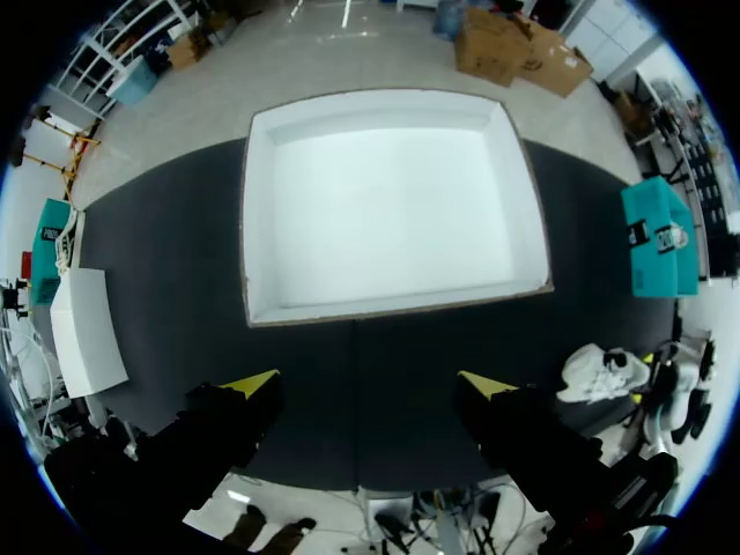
[INFO] the shoebox at (387, 202) depth estimate (centimeters): 35
[INFO] viewer distance to point (383, 396) (centimeters): 35
[INFO] point (346, 308) depth estimate (centimeters): 29
[INFO] real distance point (222, 354) to the shoebox at (387, 202) (centimeters): 37
[INFO] point (530, 158) z-depth (centimeters): 35
[INFO] less depth (point (510, 109) vs point (357, 279)): point (357, 279)
